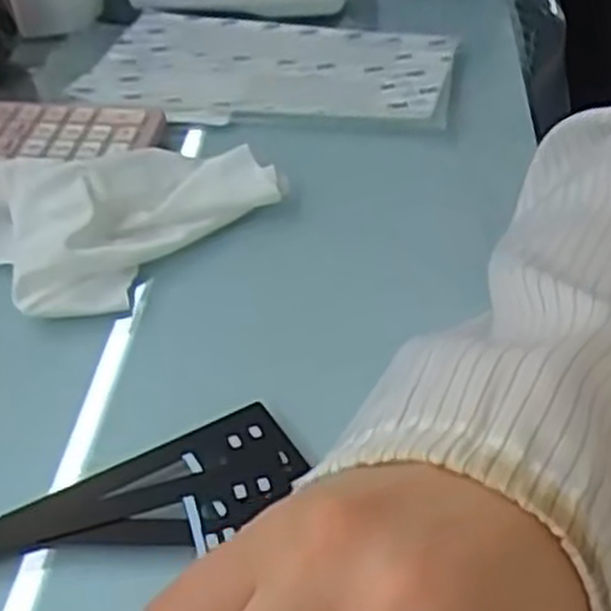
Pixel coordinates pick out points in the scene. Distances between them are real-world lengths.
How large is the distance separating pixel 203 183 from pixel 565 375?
0.909 feet

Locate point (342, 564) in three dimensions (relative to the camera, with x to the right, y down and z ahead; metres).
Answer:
(0.007, 0.051, 0.167)

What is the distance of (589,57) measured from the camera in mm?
948

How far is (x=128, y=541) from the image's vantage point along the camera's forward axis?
296 mm

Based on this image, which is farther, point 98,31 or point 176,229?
point 98,31

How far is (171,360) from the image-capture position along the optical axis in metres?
0.48

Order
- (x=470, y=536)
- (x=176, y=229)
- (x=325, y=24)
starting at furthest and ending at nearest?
(x=325, y=24)
(x=176, y=229)
(x=470, y=536)

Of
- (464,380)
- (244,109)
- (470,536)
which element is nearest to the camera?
(470,536)

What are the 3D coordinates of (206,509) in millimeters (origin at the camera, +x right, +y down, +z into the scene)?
(-34, 71, 300)

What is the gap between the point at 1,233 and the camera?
0.43 meters

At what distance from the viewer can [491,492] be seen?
0.606 feet

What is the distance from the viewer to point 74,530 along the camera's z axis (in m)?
0.30

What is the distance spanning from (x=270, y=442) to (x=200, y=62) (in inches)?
13.90

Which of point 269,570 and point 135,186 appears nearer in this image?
point 269,570

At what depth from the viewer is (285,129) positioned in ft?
1.67

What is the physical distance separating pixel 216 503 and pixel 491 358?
132 mm

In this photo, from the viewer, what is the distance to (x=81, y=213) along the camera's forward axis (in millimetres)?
415

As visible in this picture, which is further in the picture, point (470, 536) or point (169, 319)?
point (169, 319)

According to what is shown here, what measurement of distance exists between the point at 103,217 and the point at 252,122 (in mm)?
136

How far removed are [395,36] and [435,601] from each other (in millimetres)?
490

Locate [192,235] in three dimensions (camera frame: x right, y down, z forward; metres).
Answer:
(-0.055, -0.034, 0.430)

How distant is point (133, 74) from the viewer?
578 mm
